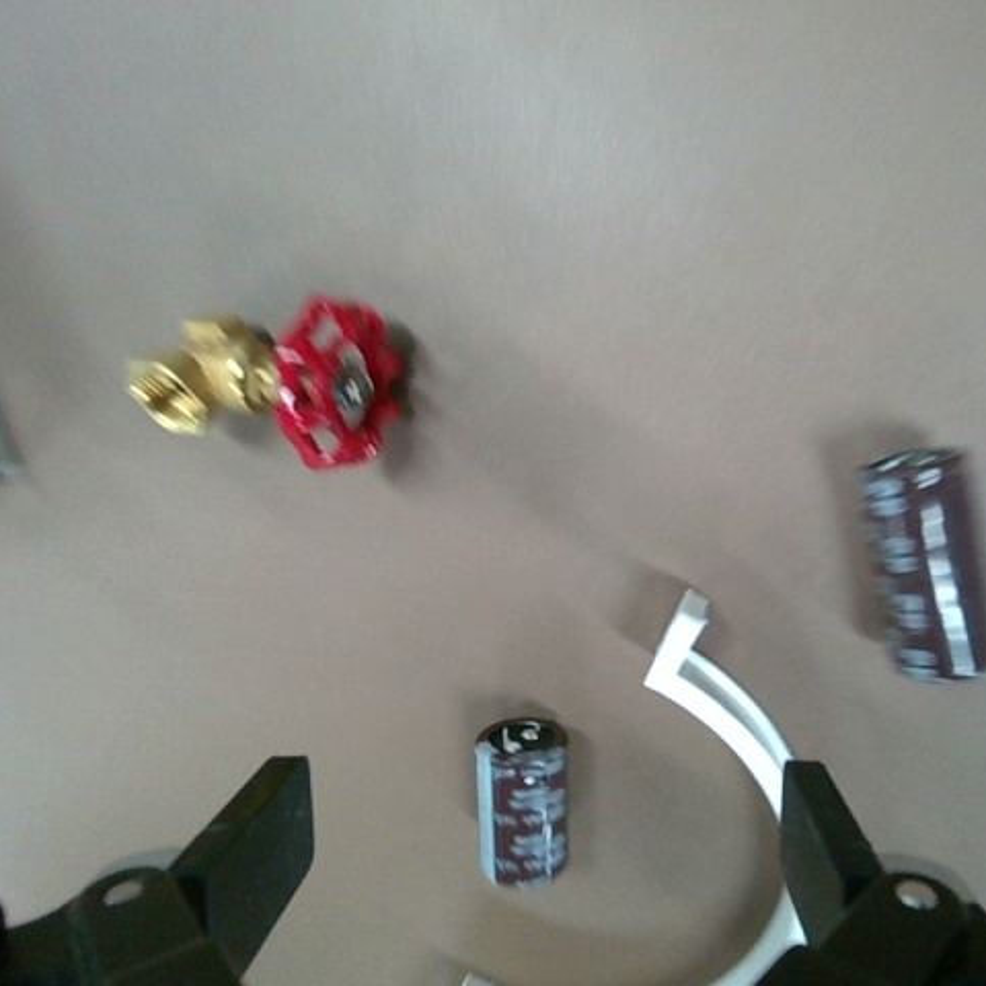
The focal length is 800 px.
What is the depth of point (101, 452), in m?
0.288
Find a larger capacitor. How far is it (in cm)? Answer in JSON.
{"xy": [927, 567], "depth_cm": 21.7}
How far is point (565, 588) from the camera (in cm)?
26.5
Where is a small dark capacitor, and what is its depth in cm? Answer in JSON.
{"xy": [522, 802], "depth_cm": 25.5}
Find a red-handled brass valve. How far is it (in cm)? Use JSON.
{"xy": [333, 385], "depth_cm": 22.3}
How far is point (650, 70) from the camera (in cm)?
23.0
